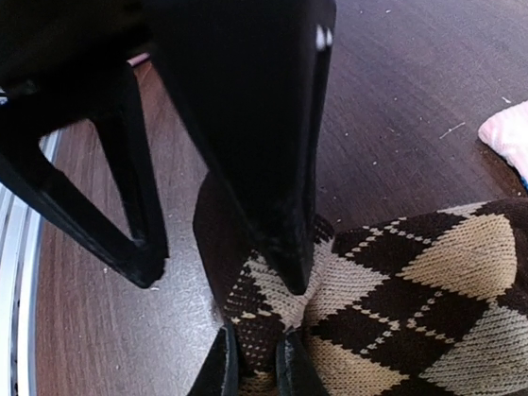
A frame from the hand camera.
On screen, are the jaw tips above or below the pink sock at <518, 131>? below
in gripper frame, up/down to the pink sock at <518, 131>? up by 5.8cm
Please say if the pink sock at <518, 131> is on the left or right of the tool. right
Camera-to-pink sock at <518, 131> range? 10.7cm
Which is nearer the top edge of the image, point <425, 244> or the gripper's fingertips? point <425, 244>
